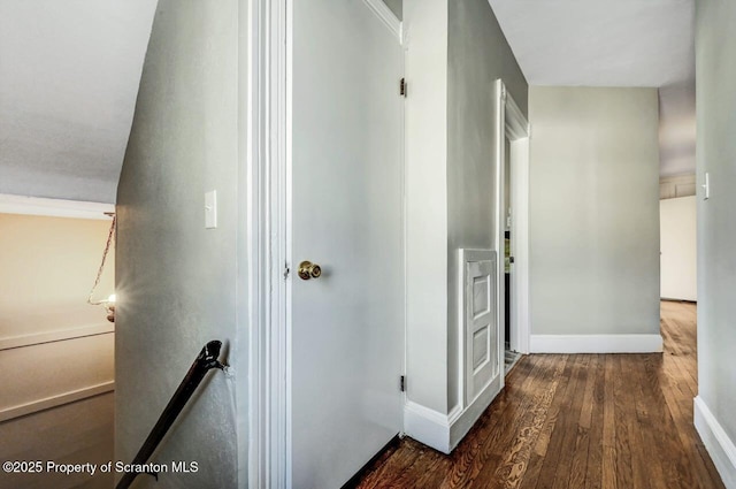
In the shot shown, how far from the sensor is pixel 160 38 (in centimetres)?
151

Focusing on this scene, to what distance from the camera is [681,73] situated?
2818mm

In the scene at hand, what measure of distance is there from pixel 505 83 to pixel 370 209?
1.71 m

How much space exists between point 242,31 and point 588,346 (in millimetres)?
3427

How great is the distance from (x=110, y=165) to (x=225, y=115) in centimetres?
136

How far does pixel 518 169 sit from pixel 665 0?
1.37 meters

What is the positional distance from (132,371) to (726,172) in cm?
294

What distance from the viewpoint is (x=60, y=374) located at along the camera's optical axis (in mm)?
3291

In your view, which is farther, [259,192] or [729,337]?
[729,337]

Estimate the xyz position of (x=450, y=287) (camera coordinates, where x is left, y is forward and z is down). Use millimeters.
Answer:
(-387, 1575, 200)

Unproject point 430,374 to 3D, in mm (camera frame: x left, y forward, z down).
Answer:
(-297, 1587, 616)

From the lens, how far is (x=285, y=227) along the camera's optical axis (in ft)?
3.55

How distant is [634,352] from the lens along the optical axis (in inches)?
116

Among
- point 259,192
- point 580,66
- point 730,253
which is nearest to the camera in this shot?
point 259,192

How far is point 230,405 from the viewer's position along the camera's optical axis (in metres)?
1.04

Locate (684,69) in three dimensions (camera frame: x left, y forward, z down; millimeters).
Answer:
(-2623, 2771, -1447)

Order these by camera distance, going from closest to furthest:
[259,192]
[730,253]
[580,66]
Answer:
[259,192], [730,253], [580,66]

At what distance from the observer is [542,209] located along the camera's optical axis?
3.05 metres

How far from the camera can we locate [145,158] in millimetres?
1683

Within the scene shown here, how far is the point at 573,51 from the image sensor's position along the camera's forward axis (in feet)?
8.38

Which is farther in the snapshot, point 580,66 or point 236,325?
point 580,66

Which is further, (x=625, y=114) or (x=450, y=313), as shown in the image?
(x=625, y=114)

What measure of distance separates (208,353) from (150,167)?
1.09 metres
